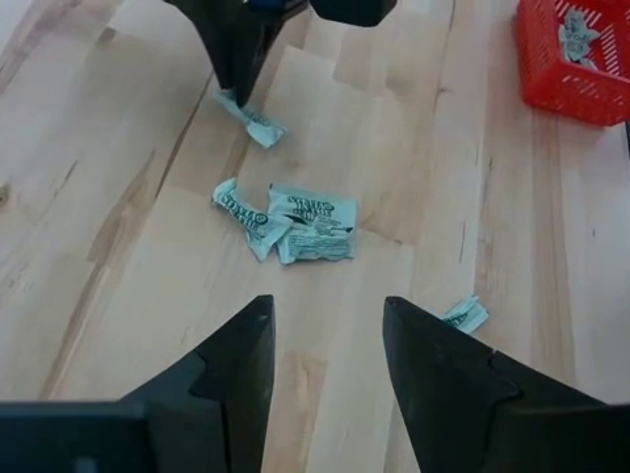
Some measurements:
Teleop check: in the wrist view, should I jog up or down to line up with the red bin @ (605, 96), and how far?
(A) 4.8 cm down
(B) 4.8 cm up
(B)
Depth reading at the green packet @ (319, 238)?
(A) 55.3 cm
(B) 26.9 cm
(B)
L/R offset to the red bin from the tips?
(A) 24.6 cm left
(B) 24.6 cm right
(B)
How much further along its pointing direction must the tool tip go to reach the level of the red bin?
(A) 26.9 cm
(B) 111.8 cm
(C) 54.8 cm
(D) 228.0 cm
(A)
